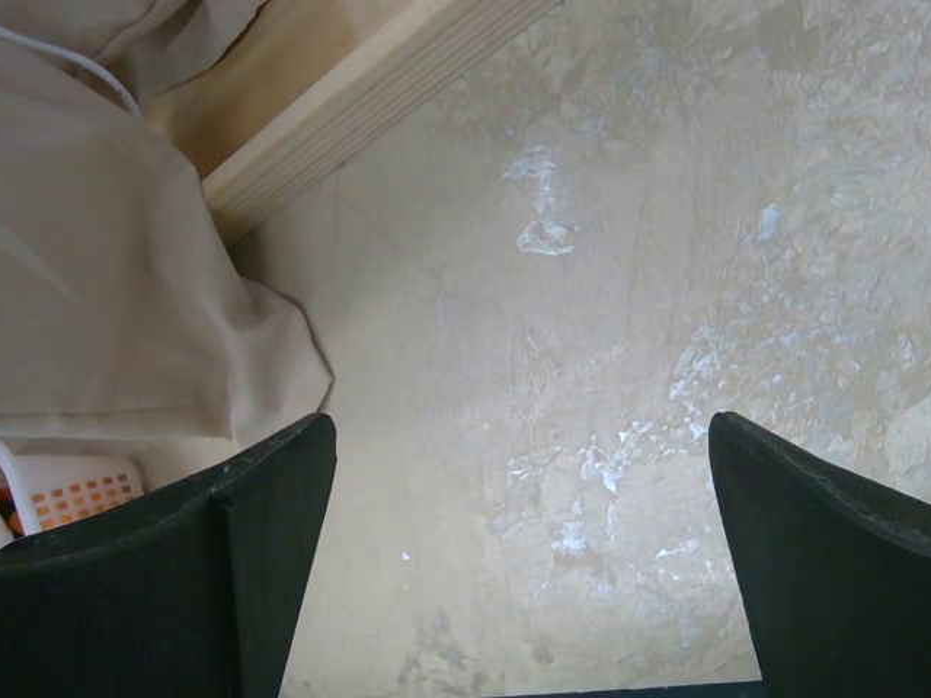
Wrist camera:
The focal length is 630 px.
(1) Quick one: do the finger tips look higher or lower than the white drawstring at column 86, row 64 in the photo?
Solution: The finger tips are lower in the photo.
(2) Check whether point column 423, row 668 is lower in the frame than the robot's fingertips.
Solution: Yes.
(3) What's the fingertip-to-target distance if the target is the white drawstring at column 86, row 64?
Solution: Close to 0.41 m.
